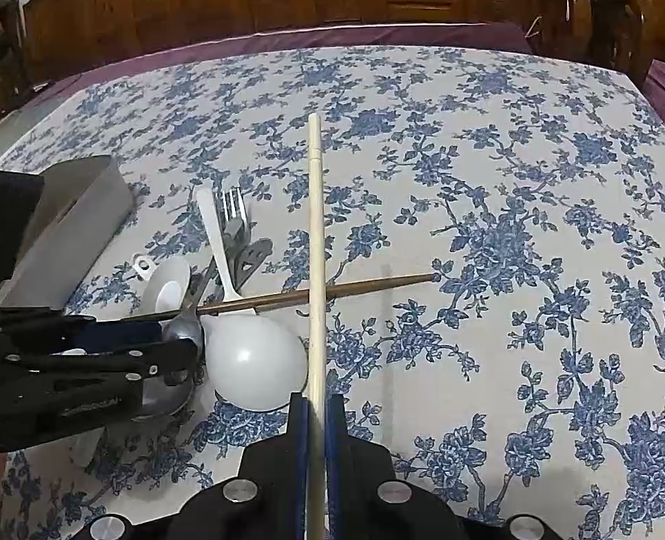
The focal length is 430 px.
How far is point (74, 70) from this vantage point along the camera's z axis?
4.854ft

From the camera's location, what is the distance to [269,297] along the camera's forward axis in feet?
0.885

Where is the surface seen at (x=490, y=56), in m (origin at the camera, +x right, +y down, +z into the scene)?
(0.235, -0.319, 0.543)

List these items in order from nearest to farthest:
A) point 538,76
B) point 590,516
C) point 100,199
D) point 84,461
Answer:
point 590,516 < point 84,461 < point 100,199 < point 538,76

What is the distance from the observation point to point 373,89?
485mm

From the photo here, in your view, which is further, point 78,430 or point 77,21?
point 77,21

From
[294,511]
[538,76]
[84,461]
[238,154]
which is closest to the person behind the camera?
[294,511]

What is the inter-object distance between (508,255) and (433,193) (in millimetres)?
84

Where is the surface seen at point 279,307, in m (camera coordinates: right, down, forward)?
(-0.034, 0.024, 0.270)

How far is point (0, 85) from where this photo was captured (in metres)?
1.355

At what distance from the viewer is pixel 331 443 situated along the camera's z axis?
0.316ft

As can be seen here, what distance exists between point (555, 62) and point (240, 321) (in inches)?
23.60

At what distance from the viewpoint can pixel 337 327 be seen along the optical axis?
252mm

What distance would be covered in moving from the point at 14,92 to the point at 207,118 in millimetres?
1741

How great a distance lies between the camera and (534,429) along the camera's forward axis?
19.0 cm

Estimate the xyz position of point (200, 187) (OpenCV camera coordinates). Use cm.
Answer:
(-12.4, -8.0, 38.2)

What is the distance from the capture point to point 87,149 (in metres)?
0.517

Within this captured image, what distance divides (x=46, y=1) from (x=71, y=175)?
1.768m

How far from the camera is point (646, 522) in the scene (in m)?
0.141

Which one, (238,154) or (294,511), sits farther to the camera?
(238,154)

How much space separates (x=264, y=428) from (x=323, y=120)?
0.335 meters

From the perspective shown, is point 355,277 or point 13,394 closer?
point 13,394

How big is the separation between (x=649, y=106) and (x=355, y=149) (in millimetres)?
425
